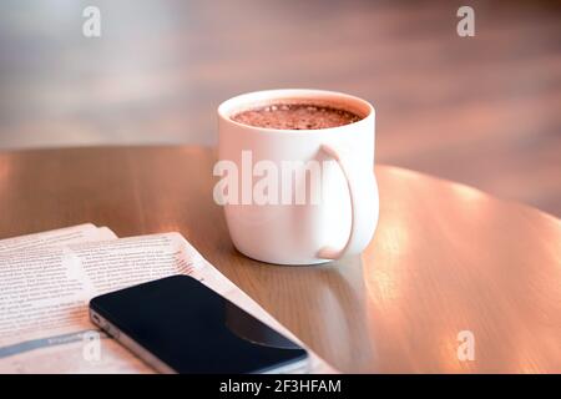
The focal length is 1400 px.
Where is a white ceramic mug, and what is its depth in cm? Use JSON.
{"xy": [302, 146], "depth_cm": 74.4}
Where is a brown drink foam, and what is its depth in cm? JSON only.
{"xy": [296, 116], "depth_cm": 79.8}
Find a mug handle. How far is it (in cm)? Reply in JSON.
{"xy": [357, 207], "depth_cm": 73.8}
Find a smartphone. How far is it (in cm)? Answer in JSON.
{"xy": [192, 331], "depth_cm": 66.7}
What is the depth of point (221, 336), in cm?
66.3
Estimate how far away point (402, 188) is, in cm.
87.4
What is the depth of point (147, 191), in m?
0.862
